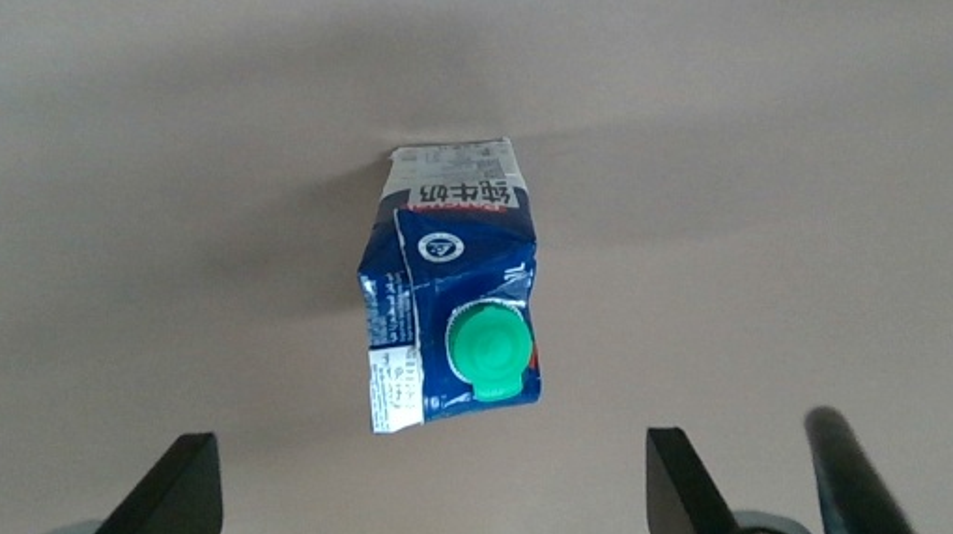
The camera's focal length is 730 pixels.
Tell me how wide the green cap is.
0.031 meters
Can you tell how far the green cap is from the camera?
0.268 meters
